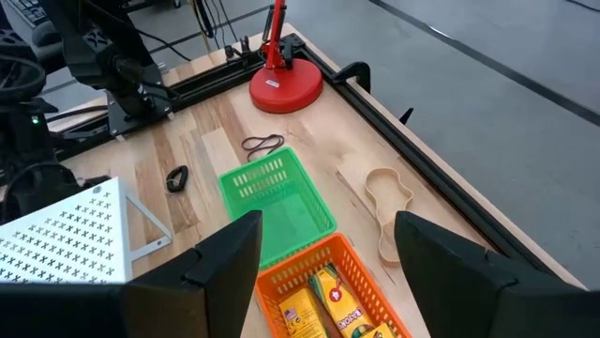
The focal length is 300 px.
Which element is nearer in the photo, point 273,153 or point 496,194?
point 273,153

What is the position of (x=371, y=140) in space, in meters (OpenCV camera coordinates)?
(0.118, -0.050, 0.504)

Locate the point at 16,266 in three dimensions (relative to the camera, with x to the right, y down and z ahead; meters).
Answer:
(-0.275, 0.092, 0.293)

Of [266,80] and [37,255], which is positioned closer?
[37,255]

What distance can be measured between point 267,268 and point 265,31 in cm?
42.8

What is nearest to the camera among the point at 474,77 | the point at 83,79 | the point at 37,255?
the point at 37,255

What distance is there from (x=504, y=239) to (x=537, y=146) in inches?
57.69

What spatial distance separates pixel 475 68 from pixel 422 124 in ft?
2.067

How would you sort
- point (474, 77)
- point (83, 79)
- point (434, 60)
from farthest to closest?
point (434, 60), point (474, 77), point (83, 79)

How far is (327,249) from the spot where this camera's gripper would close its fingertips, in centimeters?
25.6

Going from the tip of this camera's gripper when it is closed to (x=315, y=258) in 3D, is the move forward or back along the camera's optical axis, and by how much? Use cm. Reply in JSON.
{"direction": "forward", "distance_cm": 24.5}

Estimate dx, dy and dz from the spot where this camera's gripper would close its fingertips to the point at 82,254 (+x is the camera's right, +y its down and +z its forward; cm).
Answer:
(-21.8, 6.2, 17.9)

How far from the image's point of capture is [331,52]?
227.4cm

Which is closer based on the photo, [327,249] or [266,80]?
[327,249]

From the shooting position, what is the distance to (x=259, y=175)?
451 millimetres

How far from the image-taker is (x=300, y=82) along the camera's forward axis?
58.8cm

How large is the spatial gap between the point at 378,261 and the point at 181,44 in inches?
110.37

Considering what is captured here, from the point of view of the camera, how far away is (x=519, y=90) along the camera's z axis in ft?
5.680

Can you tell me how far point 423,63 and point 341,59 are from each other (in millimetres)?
555

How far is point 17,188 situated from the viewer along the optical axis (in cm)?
38.1

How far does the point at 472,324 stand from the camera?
6.6cm

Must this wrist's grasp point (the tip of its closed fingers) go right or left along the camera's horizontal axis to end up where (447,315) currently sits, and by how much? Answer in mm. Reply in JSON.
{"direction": "right", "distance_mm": 26}

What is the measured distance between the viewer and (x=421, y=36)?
2.220m

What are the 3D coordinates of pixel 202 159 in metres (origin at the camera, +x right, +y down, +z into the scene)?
(-0.174, -0.021, 0.538)

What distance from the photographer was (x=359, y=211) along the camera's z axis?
426 millimetres

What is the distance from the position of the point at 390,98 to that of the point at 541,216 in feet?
3.232

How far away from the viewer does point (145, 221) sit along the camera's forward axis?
47.2cm
